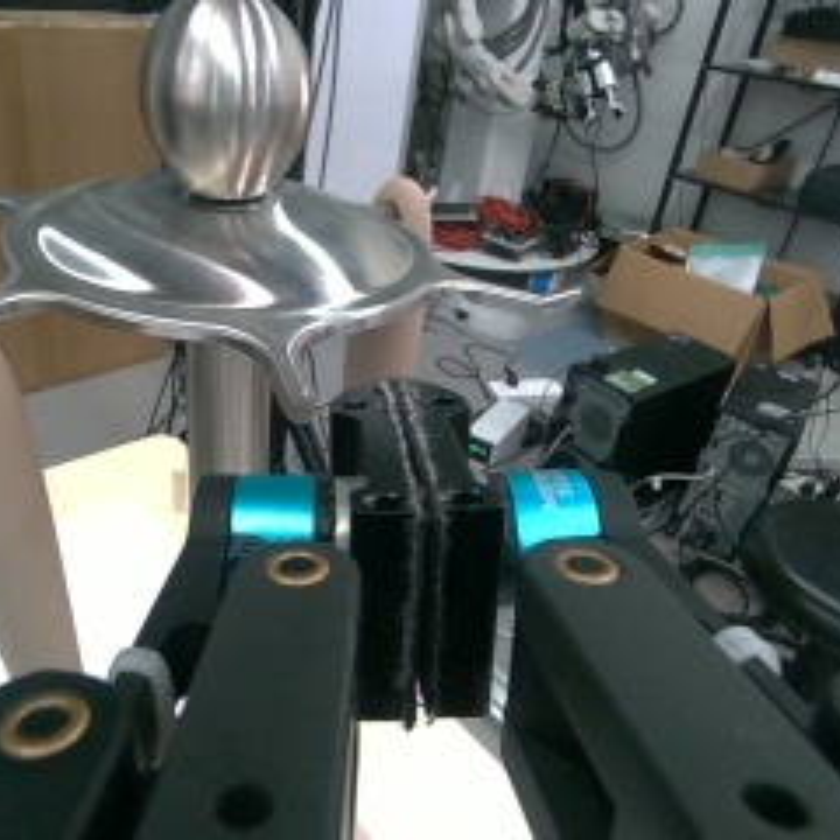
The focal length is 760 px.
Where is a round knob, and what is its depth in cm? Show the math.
Location: (225, 64)
Endpoints: (141, 99), (306, 99)
Span in pixels = 306 - 141 = 165 px
True span ≈ 2.9 cm
Distance from the camera = focal length * true span / span in pixels = 760 * 2.9 / 165 = 13.4 cm
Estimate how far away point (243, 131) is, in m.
0.132
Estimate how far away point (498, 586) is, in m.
0.085
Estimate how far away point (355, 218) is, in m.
0.147
